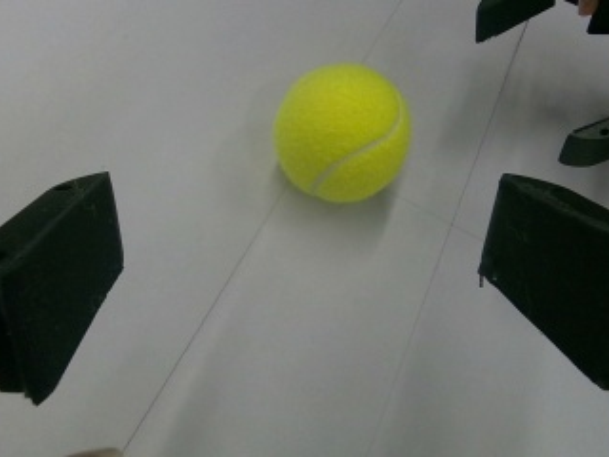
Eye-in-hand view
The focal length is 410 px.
the ball at (341, 134) z-depth: 18.0 centimeters.
depth to point (398, 52): 29.9 centimeters.
point (219, 56) observed depth: 26.3 centimeters.
point (402, 138) range from camera: 19.2 centimeters.
which farther point (314, 61) or point (314, 437): Point (314, 61).
